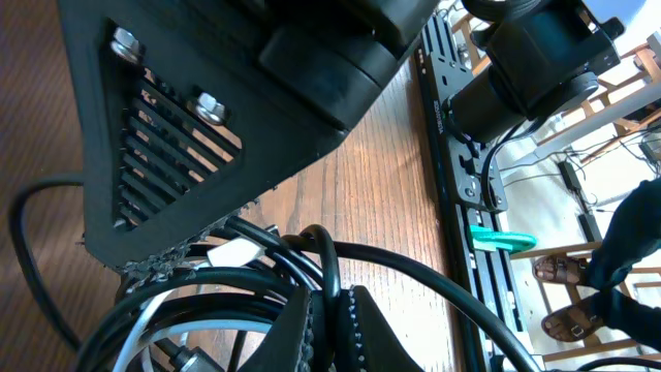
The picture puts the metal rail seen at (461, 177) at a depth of 32.6cm.
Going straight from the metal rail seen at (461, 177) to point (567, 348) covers 144.3cm.
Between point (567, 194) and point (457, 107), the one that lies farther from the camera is point (567, 194).
